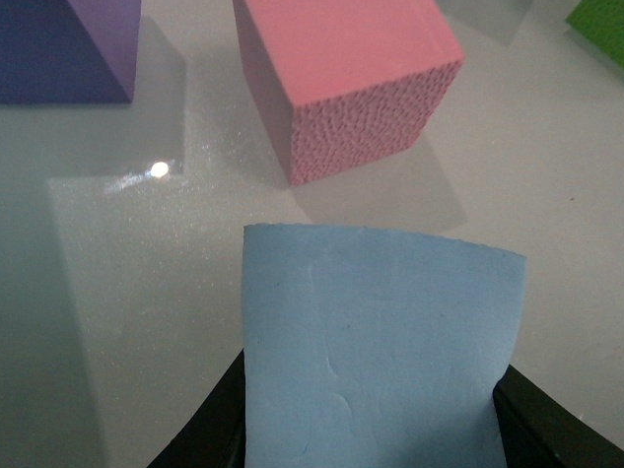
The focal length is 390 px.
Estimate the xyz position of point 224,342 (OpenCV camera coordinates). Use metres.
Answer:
(-0.035, 0.043, 0.157)

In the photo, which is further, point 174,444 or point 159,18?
point 159,18

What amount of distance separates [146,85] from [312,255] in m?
0.156

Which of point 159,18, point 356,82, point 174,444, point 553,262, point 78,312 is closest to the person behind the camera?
point 174,444

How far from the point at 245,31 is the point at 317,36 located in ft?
0.110

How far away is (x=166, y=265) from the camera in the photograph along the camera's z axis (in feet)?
0.537

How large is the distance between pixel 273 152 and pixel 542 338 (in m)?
0.145

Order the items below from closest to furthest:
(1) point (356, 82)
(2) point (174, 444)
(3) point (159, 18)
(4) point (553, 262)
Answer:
(2) point (174, 444) < (1) point (356, 82) < (4) point (553, 262) < (3) point (159, 18)

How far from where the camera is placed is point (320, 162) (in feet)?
0.520

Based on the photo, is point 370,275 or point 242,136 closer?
point 370,275

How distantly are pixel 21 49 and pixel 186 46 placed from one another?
74 mm

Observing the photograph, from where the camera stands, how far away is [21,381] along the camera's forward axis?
147 millimetres

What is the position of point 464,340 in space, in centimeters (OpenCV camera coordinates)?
(2.9, 2.0, 7.4)

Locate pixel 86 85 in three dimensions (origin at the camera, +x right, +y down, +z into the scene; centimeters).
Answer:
(-9.4, -6.2, 16.4)

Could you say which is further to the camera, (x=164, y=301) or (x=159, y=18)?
(x=159, y=18)

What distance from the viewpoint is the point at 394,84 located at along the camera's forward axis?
122mm

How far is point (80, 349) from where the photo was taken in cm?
15.2

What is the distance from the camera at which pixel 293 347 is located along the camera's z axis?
71mm

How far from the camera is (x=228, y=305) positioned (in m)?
0.161

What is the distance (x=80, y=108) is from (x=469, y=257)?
0.182 metres

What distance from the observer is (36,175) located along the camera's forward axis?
17.0 cm

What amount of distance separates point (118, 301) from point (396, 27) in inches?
5.67

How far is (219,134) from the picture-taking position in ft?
0.599
